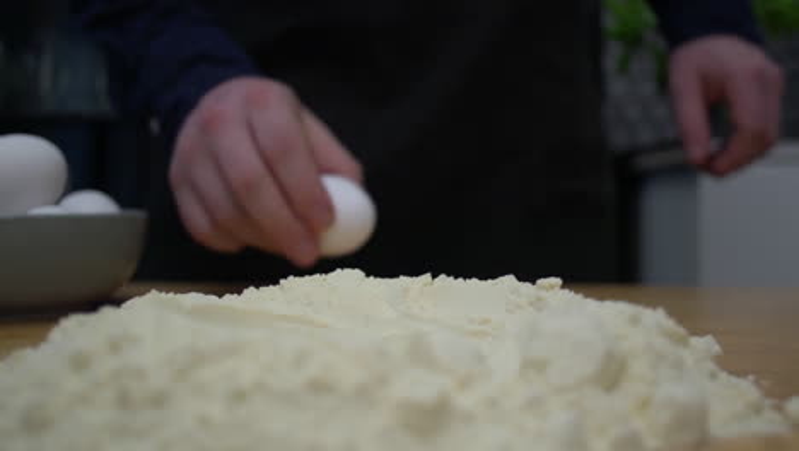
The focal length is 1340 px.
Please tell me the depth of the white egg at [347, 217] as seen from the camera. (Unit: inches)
31.3

